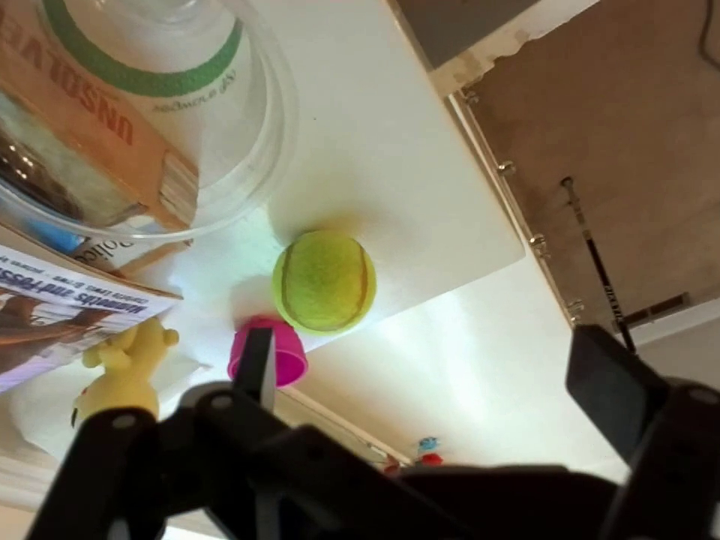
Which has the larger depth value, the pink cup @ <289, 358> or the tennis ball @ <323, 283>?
pink cup

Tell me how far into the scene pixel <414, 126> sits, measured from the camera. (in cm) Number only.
29.0

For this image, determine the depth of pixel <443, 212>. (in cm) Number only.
34.3

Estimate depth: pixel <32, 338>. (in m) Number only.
0.292

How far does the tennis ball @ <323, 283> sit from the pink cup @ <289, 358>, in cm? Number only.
11.2

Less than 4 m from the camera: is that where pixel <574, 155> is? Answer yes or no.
Yes

